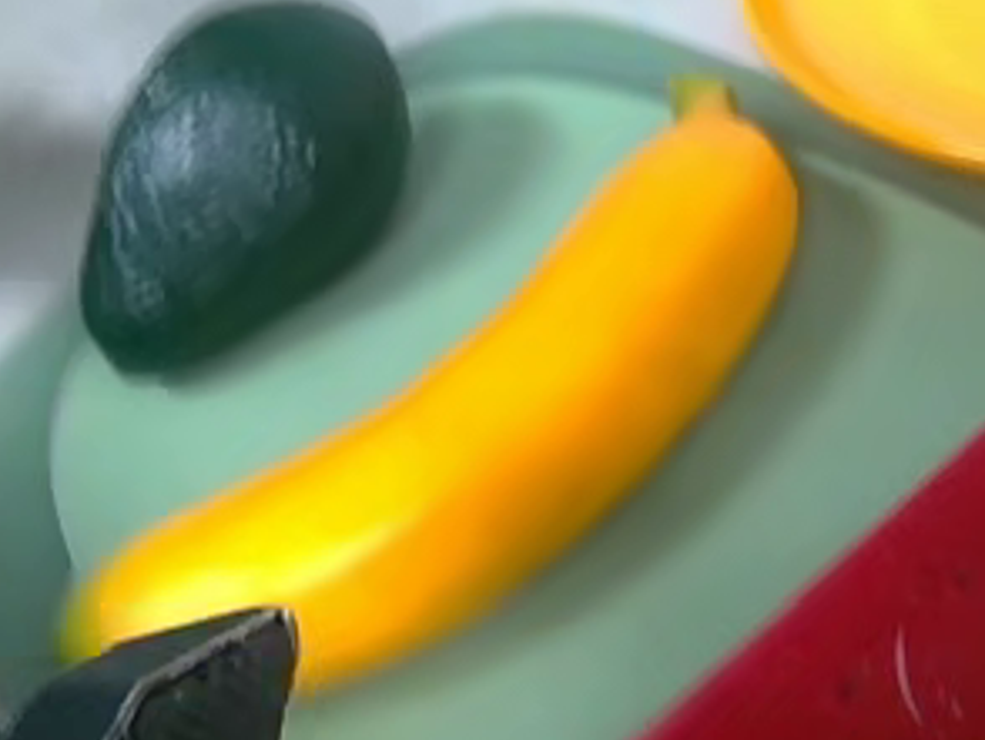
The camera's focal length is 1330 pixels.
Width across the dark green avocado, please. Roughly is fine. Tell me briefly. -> About 57mm across.
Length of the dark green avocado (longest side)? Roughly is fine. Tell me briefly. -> I'd say 89mm.
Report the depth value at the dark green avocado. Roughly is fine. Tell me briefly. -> It's 273mm away.
